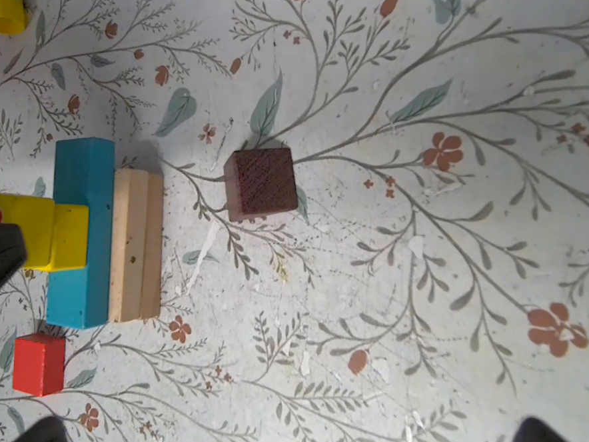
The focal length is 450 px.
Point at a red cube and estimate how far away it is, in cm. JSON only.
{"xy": [39, 363], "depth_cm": 27.6}
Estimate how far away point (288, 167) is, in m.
0.22
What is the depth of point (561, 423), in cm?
16.4
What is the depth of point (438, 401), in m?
0.18
